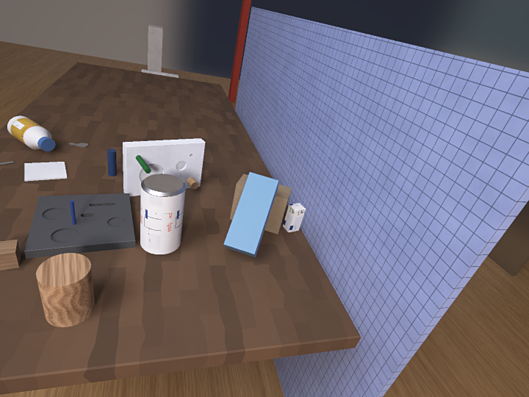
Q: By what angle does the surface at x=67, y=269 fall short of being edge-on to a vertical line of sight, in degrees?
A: 90
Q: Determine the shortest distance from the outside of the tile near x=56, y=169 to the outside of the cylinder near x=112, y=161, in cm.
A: 7.8
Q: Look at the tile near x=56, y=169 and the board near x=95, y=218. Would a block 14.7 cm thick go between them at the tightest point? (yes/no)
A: no
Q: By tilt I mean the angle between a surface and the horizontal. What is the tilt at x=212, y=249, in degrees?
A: 0
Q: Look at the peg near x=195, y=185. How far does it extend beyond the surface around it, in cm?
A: 2.3
